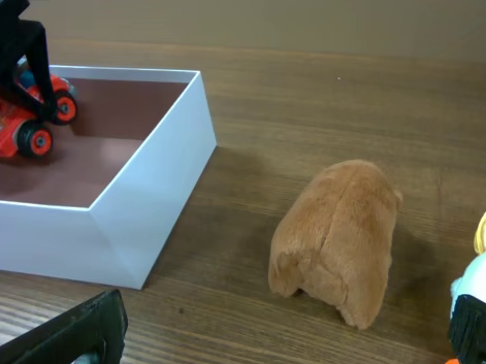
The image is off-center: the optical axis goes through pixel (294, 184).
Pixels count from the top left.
Determine the 3D coordinates of the brown plush in the camera frame, defined as x right, y down, z forward, and express them in centimeters.

(2.1, 4.2, 19.6)

